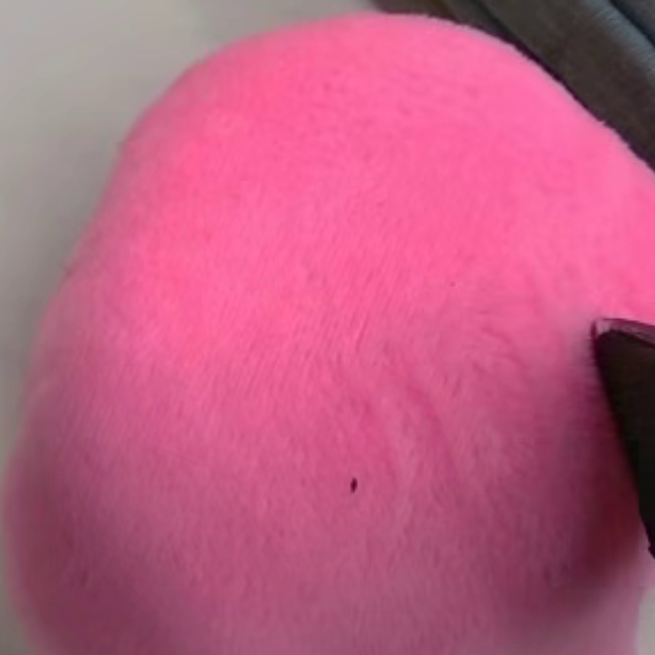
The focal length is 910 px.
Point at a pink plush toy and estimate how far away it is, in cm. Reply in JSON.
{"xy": [324, 502], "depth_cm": 8.7}
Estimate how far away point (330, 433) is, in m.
0.089
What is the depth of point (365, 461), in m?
0.088
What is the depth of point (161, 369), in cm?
9.2
